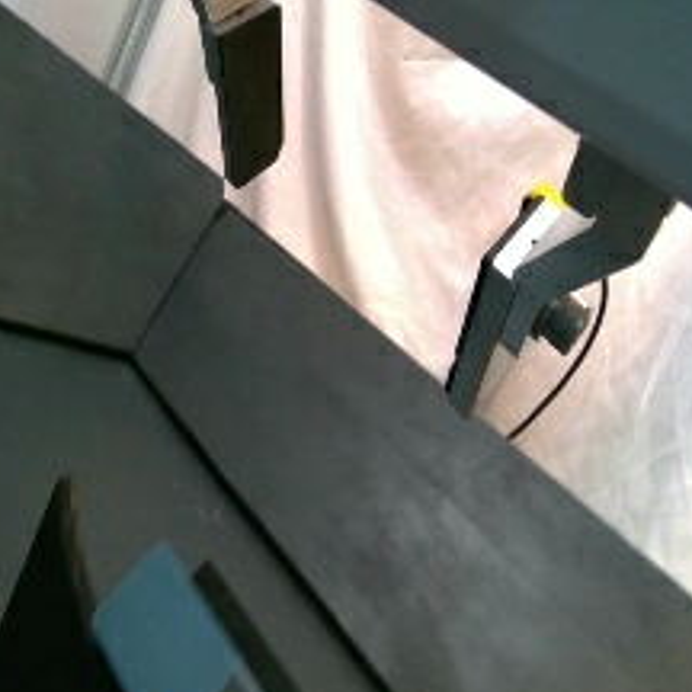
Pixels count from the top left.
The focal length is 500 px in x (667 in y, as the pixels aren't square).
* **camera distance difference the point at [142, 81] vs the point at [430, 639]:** 0.545 m.
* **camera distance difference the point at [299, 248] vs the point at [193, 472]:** 0.292 m.
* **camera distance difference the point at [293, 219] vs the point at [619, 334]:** 0.207 m.
